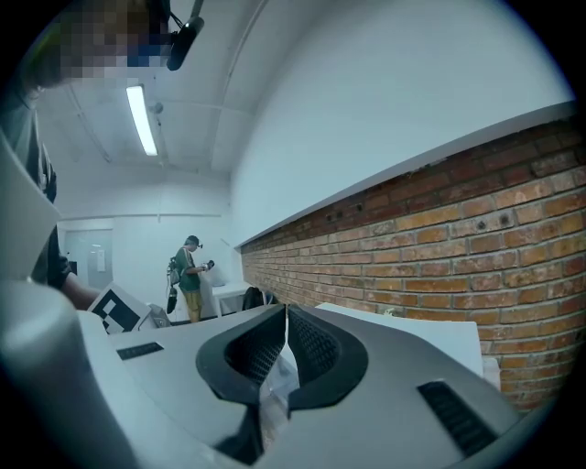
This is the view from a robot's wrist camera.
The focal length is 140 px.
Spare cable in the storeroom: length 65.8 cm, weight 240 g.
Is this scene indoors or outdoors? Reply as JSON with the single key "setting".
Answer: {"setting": "indoors"}
please estimate depth for the spot at x=176, y=223
Answer: 213.8cm.
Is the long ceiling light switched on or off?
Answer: The long ceiling light is switched on.
Depth reading at the person at x=189, y=276?
Answer: 164.1cm.
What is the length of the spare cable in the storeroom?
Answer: 65.8 cm
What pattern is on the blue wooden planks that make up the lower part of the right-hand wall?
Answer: The lower part of that wall isn't blue wooden planks; it's reddish-brown brick.
